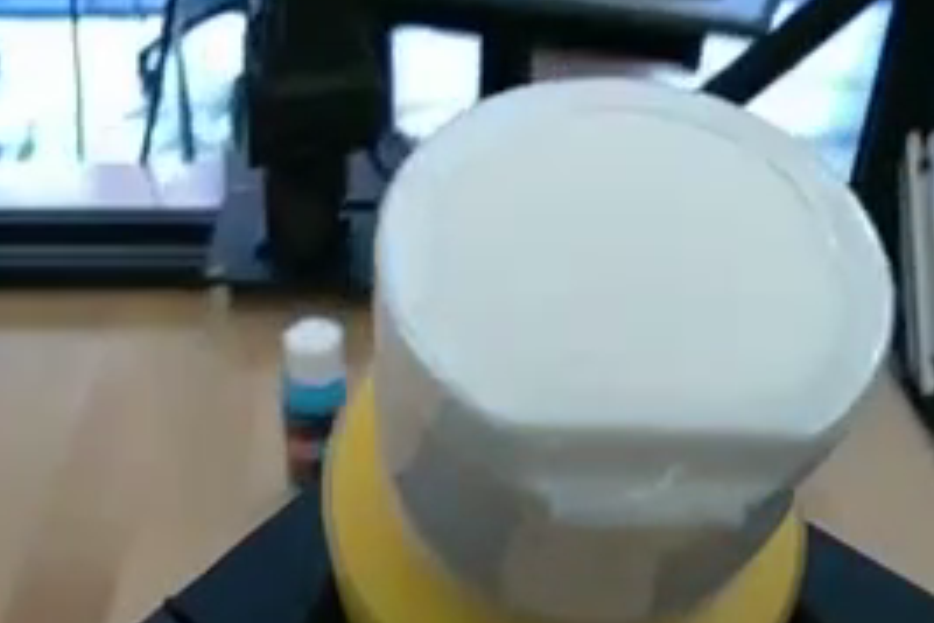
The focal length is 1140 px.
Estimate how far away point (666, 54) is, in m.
1.005
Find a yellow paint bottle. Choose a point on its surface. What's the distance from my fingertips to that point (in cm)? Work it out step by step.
Where the fingertips would meet: pixel (517, 517), depth ~ 11.0 cm
Yellow paint bottle: pixel (631, 306), depth ~ 5.8 cm
Ahead = object depth - fingertip depth = 5.8 - 11.0 = -5.2 cm
Right of the fingertips ~ 0.1 cm
Down from the fingertips ~ -2.0 cm
Straight-line distance = sqrt(ahead**2 + right**2 + down**2) = sqrt((-5.2)**2 + 0.1**2 + (-2.0)**2) = 5.6 cm
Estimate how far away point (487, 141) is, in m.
0.064
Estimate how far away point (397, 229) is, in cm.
6.1
